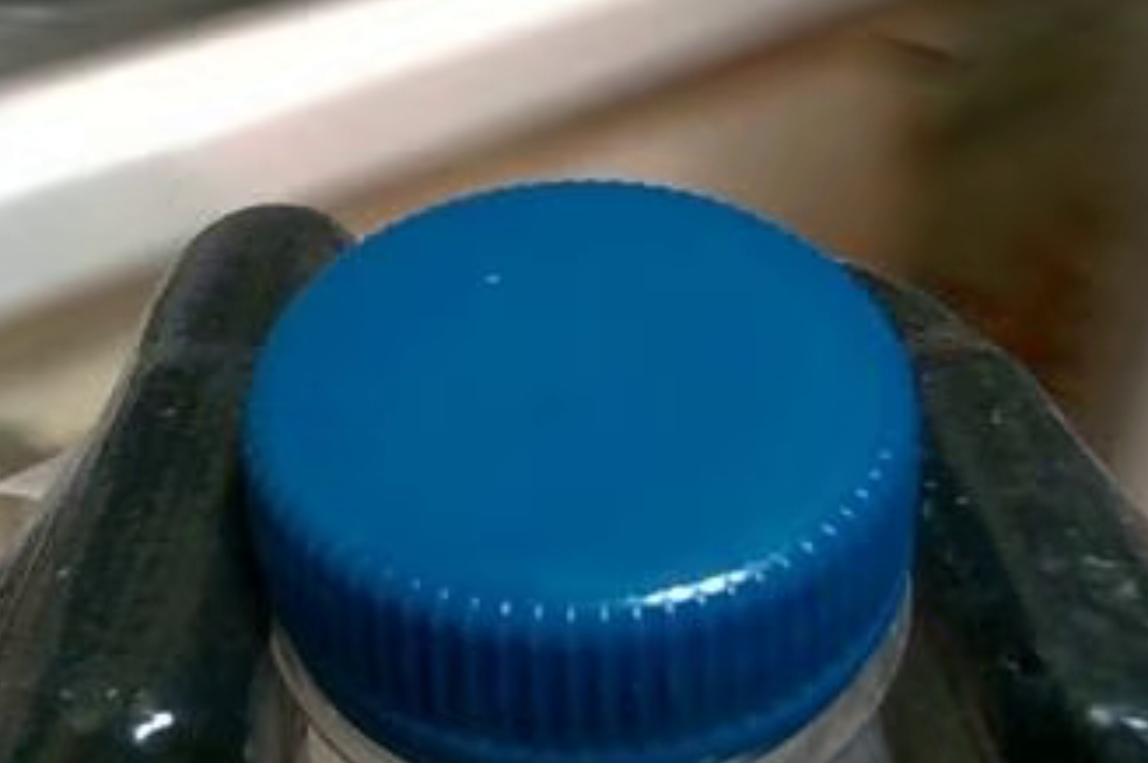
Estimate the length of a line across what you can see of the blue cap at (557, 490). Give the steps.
Physical size ≈ 2.9 cm
Endpoints: (253, 490), (915, 490)
Apparent size = 915 − 253 = 662 px
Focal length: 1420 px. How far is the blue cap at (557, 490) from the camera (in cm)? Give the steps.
Depth = focal length × physical size ÷ apparent size = 1420 × 2.9 ÷ 662 = 6.2 cm
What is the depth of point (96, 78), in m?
0.415
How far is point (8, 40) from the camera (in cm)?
41.8
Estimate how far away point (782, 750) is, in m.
0.062
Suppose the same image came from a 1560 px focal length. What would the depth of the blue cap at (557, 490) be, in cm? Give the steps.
Depth = focal length × physical size ÷ apparent size = 1560 × 2.9 ÷ 662 = 6.8 cm
